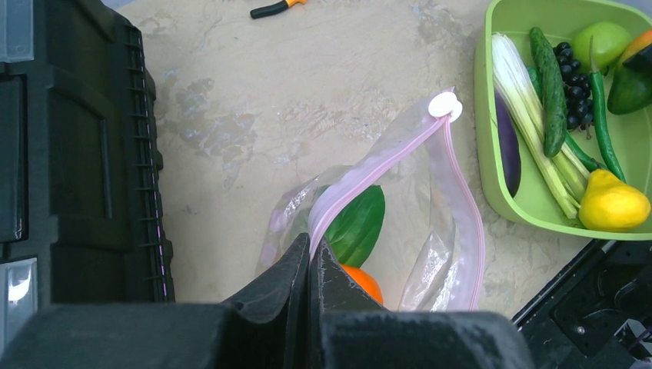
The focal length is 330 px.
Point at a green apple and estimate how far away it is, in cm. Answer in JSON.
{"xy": [612, 38], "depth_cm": 48.9}
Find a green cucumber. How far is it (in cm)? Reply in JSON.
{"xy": [544, 58], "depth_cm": 49.3}
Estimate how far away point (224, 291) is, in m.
0.41
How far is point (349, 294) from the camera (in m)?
0.08
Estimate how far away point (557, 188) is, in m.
0.46
